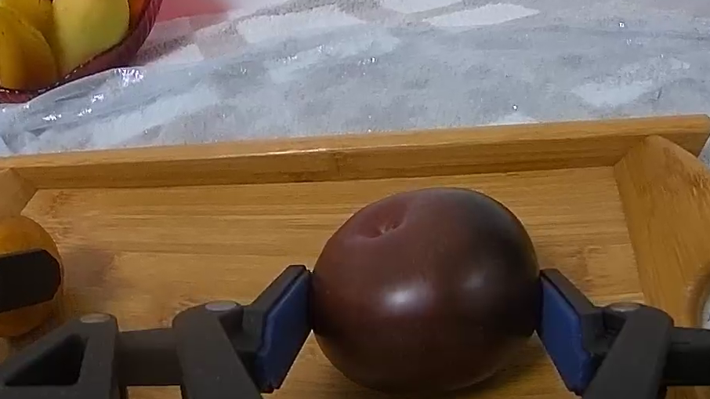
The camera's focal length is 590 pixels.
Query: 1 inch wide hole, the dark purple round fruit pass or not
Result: no
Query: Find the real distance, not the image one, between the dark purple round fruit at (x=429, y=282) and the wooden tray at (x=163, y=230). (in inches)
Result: 6.4
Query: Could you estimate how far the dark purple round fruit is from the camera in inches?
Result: 4.7
